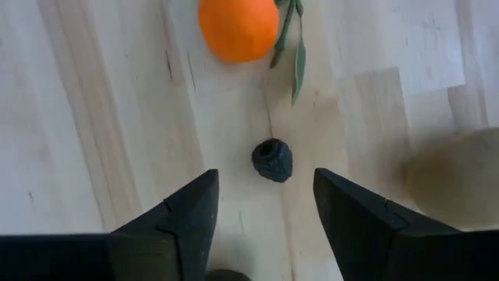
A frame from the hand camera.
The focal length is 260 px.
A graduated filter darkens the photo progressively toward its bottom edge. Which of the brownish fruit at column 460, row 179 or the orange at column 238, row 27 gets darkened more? The brownish fruit
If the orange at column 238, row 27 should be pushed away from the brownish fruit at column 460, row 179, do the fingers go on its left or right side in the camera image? Right
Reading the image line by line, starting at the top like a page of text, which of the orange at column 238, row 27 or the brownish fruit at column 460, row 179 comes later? The brownish fruit
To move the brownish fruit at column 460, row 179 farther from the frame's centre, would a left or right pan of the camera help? Left
